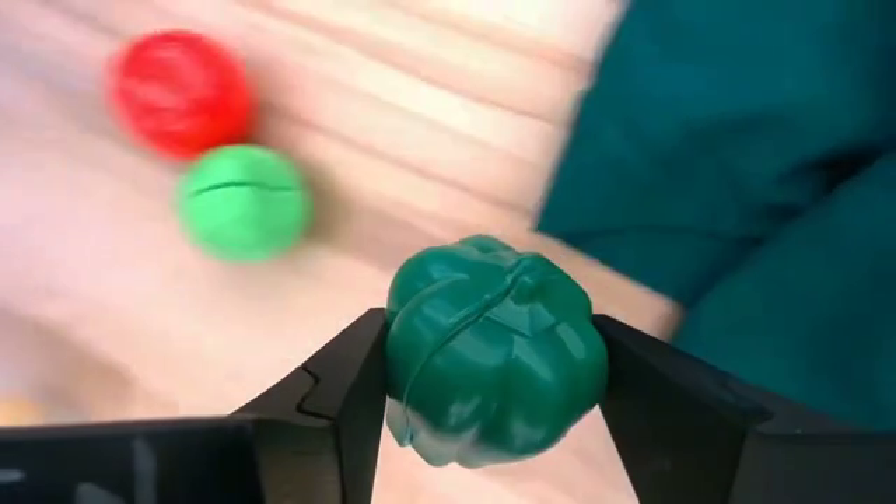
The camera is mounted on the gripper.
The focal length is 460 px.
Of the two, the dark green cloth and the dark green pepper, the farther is the dark green cloth.
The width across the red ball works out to 5.2 cm.
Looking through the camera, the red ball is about 17.9 cm away.
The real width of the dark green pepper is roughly 4.3 cm.
